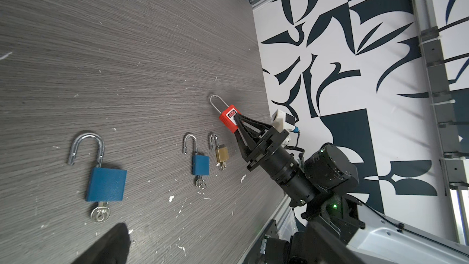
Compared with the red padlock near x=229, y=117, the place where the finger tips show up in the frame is lower.
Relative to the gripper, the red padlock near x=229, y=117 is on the right.
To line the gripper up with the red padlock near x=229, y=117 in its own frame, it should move 4 cm to the right and 6 cm down.
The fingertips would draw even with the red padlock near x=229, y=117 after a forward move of 30 cm.
